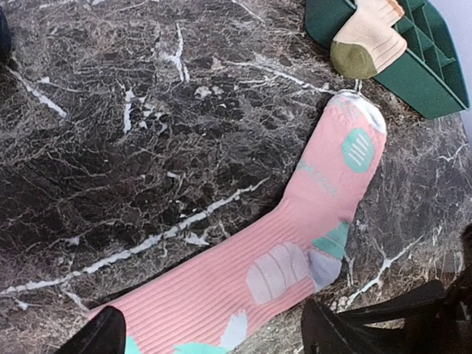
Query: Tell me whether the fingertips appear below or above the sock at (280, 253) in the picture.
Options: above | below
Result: below
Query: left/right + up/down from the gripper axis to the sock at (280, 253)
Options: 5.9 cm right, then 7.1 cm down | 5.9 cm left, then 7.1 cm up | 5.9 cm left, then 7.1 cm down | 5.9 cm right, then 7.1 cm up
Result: 5.9 cm right, then 7.1 cm down
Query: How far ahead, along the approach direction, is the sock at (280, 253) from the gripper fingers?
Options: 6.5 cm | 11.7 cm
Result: 11.7 cm
